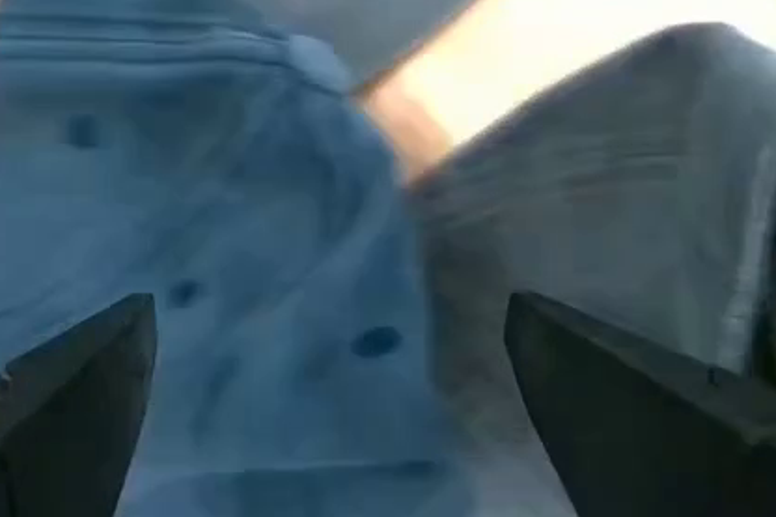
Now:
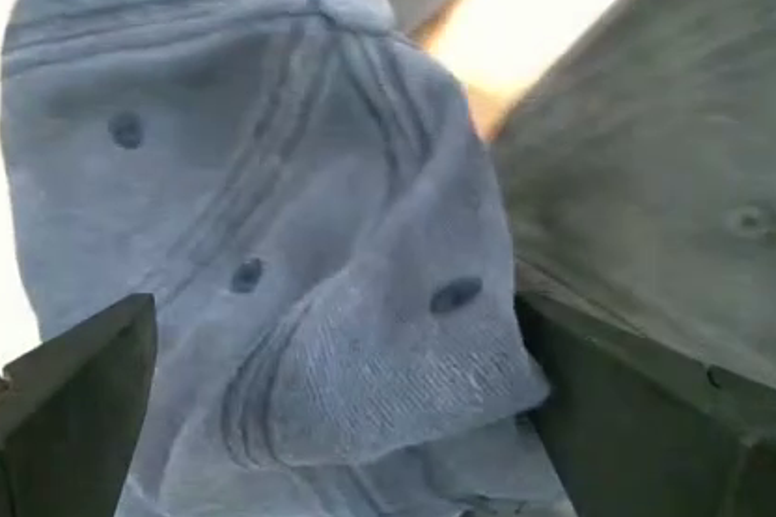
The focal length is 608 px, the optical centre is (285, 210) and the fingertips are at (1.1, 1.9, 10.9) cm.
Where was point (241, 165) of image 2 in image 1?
[190, 186]
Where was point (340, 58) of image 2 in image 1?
[296, 108]
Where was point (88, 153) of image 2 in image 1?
[42, 148]
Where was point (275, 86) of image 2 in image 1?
[232, 121]
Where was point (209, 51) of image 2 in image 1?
[178, 77]
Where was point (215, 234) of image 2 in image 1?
[157, 247]
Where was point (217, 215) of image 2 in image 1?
[161, 230]
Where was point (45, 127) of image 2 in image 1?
[6, 117]
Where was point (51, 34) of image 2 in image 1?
[30, 31]
